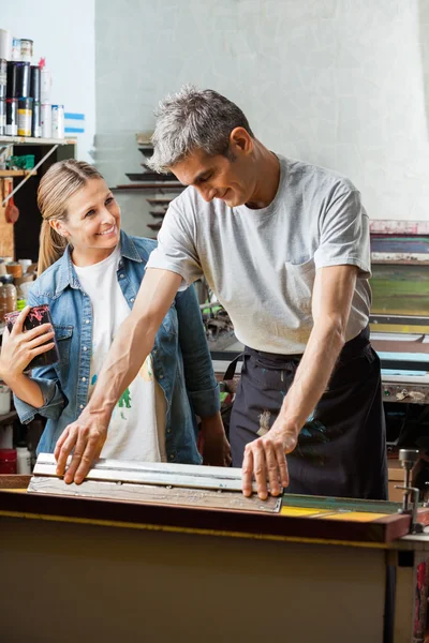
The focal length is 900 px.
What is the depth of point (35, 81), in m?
3.930
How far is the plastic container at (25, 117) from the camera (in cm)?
393.9
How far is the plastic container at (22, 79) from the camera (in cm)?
387.1
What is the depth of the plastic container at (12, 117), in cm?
387.1
